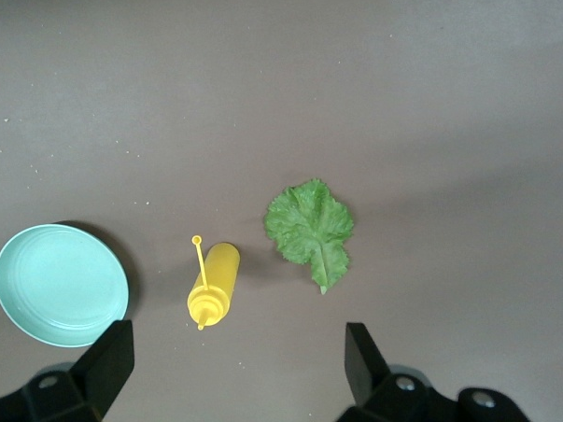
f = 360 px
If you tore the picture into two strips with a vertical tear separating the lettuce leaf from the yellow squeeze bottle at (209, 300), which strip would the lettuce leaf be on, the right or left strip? right
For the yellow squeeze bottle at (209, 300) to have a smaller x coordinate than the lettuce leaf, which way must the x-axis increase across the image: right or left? right
